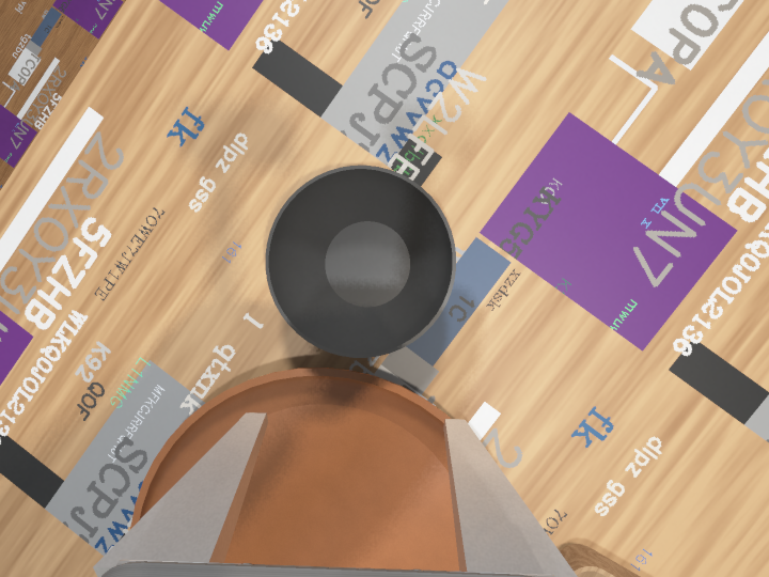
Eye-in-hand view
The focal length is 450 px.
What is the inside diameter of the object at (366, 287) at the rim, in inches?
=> 4
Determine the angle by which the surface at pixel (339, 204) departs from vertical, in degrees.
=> 35
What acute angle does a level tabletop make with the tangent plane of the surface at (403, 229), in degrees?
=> 50
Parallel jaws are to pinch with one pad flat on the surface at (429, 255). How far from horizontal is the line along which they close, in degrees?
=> 34
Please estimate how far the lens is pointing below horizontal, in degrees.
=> 86
